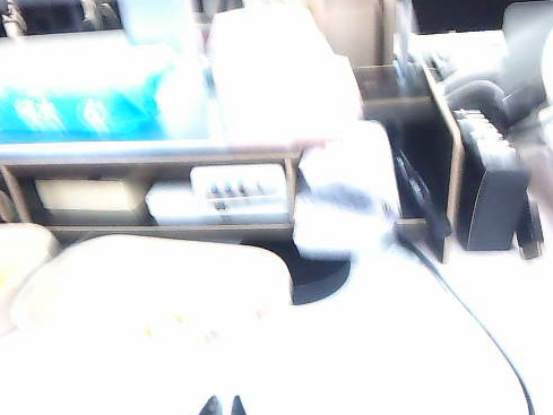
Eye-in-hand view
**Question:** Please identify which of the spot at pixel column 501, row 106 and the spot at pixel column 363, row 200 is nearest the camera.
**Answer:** the spot at pixel column 363, row 200

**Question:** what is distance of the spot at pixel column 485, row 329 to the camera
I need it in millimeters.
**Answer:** approx. 371 millimetres

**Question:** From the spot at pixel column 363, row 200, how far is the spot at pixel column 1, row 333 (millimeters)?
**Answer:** approx. 299 millimetres

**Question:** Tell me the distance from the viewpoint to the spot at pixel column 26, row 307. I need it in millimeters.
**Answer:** approx. 360 millimetres

